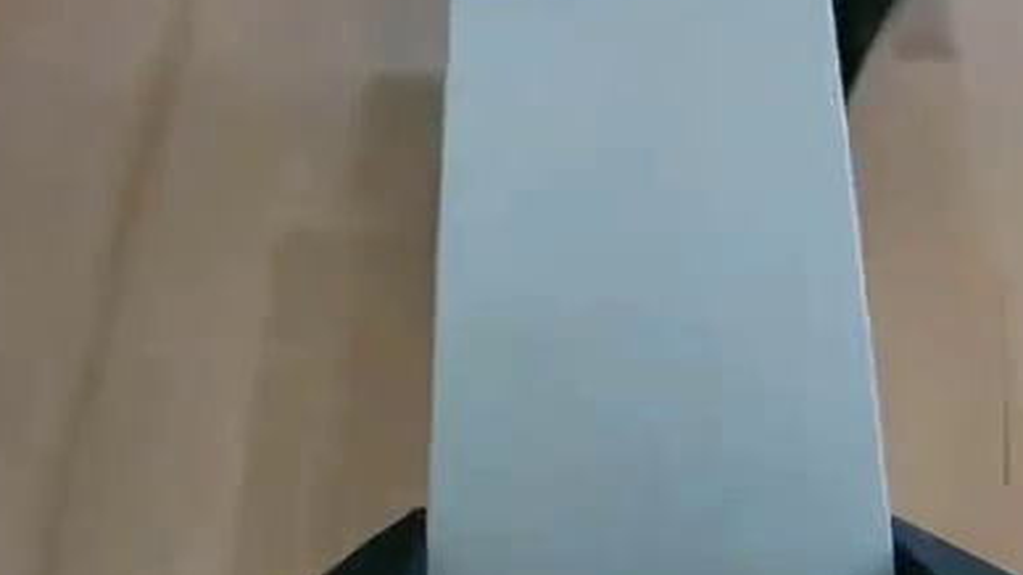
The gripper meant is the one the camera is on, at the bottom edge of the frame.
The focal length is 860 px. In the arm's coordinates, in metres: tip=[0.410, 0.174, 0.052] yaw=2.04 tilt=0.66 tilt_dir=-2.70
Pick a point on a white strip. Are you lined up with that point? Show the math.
White strip: pixel (660, 412)
Going straight down, the gripper lands at: (677, 559)
Offset right in the picture ≈ -0.004 m
Offset up in the picture ≈ 0.013 m
Picture right, in the arm's axes = (cos(yaw), sin(yaw)) = (cos(2.04), sin(2.04)) = (-0.452, 0.892)
Picture up, in the arm's axes = (-sin(yaw), cos(yaw)) = (-0.892, -0.452)
Move = offset right × picture right + offset up × picture up = -0.004 × (-0.452, 0.892) + 0.013 × (-0.892, -0.452) = (-0.010, -0.009) m
Target = tip + move = (0.410, 0.174) + (-0.010, -0.009) = (0.400, 0.165) m
Length of the move = √((-0.010)² + (-0.009)²) = 0.013 m
Lined up (within 0.02 m)? 0.013 < 0.02, so yes
